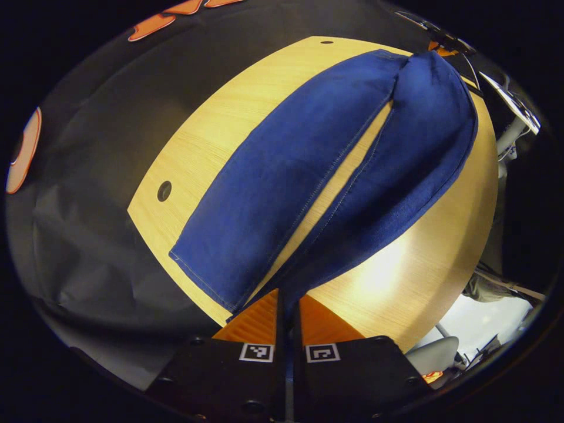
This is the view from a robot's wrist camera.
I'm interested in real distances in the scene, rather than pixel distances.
**Question:** Compute the norm of the vector from pixel (392, 120) to pixel (282, 255). Roughly is fine.
**Answer:** 10 inches

**Question:** How far from the camera would you say pixel (282, 255) is? Roughly is fine.
**Answer:** 8 inches

**Question:** distance from camera to pixel (323, 138)? Roughly is fine.
**Answer:** 9 inches

**Question:** Is pixel (267, 193) farther from the camera than pixel (219, 343), or is it the other way around?
**Answer:** pixel (267, 193)

**Question:** Pixel (392, 120) vs pixel (411, 325), which is nearer the lens?
**Answer:** pixel (411, 325)

**Question:** So how far away from us is pixel (402, 312) in this picture? Roughly is fine.
**Answer:** 6 inches

**Question:** Give an estimate of the distance between pixel (411, 325) and pixel (219, 343). Roughly is fine.
**Answer:** 8 inches

